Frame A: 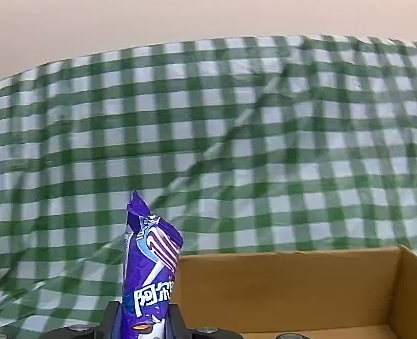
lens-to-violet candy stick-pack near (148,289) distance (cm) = 13.2
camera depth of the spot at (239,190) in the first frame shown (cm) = 65.9
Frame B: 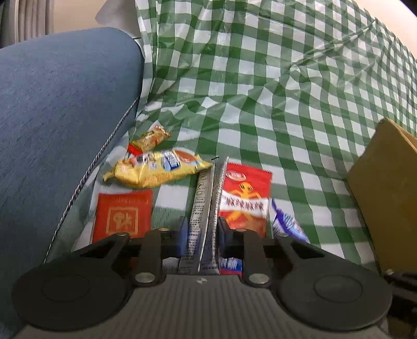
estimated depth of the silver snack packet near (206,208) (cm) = 15.6
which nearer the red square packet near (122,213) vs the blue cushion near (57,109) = blue cushion
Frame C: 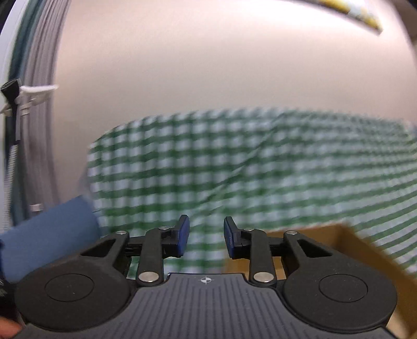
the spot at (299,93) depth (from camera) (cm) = 80.8
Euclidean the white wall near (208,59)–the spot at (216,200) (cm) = 63.4
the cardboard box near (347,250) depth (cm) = 33.3
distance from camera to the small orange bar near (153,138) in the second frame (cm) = 25.1
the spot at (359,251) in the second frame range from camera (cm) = 16.9
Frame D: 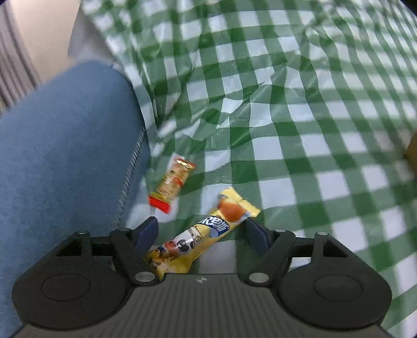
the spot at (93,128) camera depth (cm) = 14.6
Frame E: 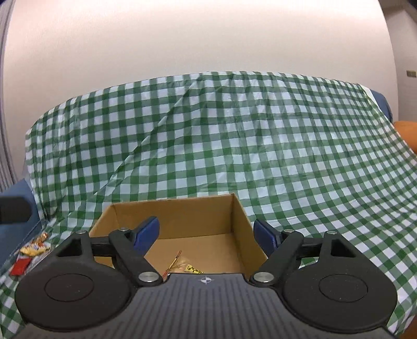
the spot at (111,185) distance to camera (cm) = 58.9
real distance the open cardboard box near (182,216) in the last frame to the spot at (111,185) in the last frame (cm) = 31.8
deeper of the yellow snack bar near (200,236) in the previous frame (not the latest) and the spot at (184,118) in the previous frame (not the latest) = spot at (184,118) in the previous frame (not the latest)
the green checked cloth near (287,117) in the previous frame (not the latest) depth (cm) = 23.4
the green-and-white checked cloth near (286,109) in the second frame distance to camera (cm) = 33.5
